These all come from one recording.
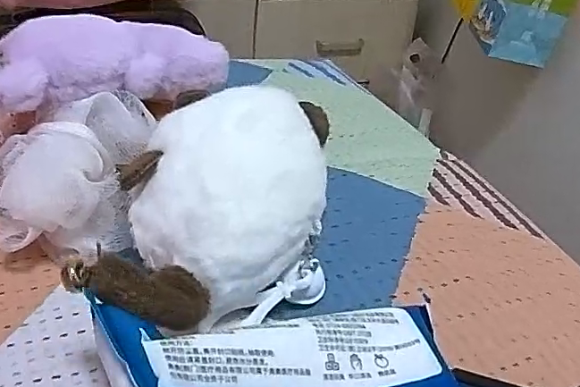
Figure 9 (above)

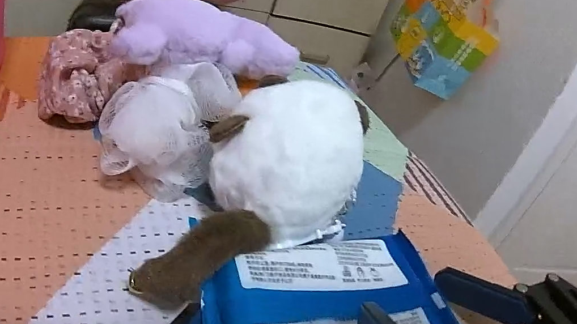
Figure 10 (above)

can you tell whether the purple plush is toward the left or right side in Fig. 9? left
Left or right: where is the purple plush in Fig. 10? left
